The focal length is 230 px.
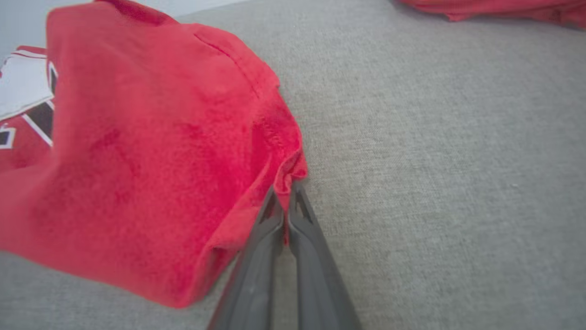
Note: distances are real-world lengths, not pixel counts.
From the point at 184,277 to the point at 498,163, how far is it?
6.19 inches

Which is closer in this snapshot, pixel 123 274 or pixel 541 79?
pixel 123 274

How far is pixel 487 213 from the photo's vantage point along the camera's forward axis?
9.6 cm

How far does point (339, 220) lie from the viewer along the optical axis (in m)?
0.103

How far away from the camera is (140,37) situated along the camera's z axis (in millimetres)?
165

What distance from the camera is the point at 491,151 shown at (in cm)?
11.2

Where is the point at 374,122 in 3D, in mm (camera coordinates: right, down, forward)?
(47, -24, 132)

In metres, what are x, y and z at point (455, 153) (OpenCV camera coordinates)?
(0.083, -0.006, 0.114)

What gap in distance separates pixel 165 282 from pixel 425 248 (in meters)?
0.112

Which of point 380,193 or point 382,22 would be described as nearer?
point 380,193

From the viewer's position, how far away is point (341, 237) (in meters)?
0.099

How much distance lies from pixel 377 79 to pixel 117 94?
15.2 centimetres

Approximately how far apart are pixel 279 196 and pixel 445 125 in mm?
100

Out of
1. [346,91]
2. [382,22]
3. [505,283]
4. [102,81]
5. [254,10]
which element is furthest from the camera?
[254,10]

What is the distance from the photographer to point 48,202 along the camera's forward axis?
0.088 meters

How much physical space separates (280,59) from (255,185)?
0.117 metres

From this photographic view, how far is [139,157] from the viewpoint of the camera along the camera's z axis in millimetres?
112

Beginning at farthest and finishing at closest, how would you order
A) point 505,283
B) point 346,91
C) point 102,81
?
1. point 346,91
2. point 102,81
3. point 505,283

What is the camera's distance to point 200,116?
13.7cm

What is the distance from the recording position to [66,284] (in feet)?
0.343

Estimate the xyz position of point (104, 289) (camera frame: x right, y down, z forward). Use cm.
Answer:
(-9.0, 5.9, 10.1)

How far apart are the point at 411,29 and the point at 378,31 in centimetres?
2.6

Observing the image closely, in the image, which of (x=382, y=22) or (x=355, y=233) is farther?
(x=382, y=22)
